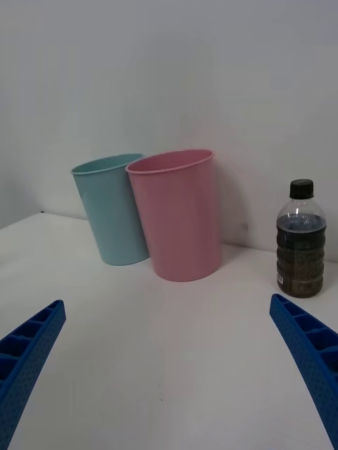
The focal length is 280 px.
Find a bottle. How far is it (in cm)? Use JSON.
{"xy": [301, 228], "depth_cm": 39.2}
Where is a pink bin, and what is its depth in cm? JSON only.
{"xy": [176, 204], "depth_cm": 47.6}
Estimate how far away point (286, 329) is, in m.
0.124
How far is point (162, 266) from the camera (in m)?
0.543
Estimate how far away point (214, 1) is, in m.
0.448
